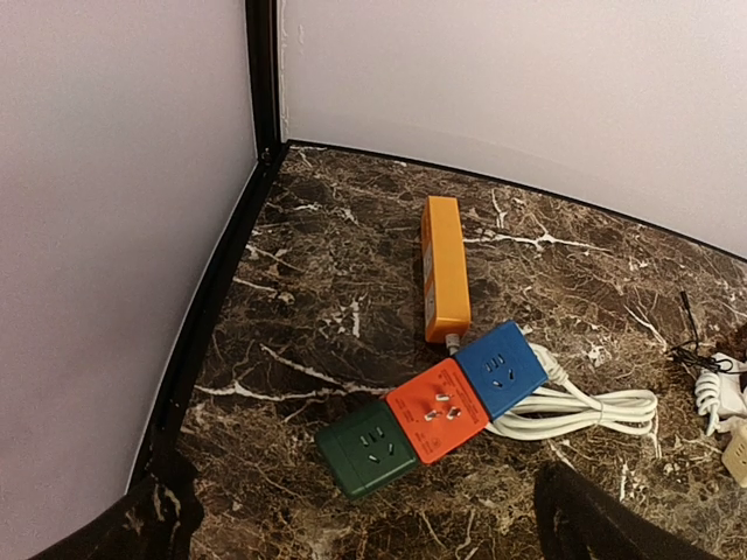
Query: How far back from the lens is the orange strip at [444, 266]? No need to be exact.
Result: 0.37 metres or so.
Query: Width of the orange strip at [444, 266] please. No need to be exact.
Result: 0.04 metres or so.
